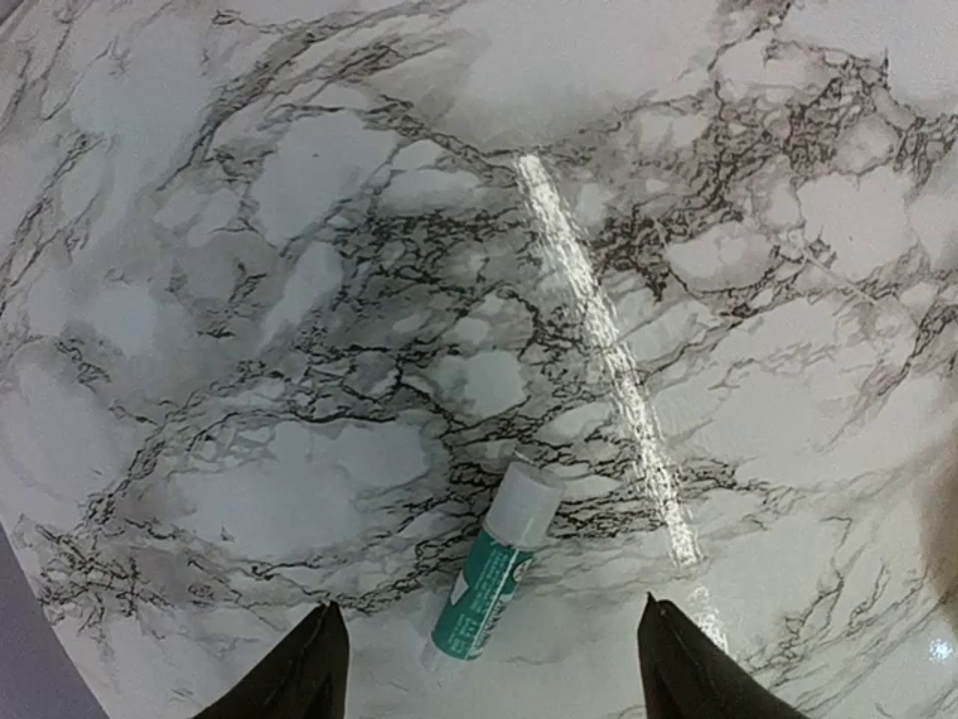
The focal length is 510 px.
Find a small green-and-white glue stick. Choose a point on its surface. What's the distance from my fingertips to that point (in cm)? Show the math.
Where the fingertips would meet: pixel (493, 633), depth ≈ 9.3 cm
Small green-and-white glue stick: pixel (527, 501), depth ≈ 14.9 cm
Forward = object depth − fingertip depth = 14.9 − 9.3 = 5.6 cm
Right of the fingertips ≈ 1.1 cm
Down from the fingertips ≈ -1.4 cm
Distance = √(forward² + right² + down²) = √(5.6² + 1.1² + (-1.4)²) = 5.9 cm
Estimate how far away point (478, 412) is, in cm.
16.6
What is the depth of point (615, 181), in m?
0.16
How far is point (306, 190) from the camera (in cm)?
16.4
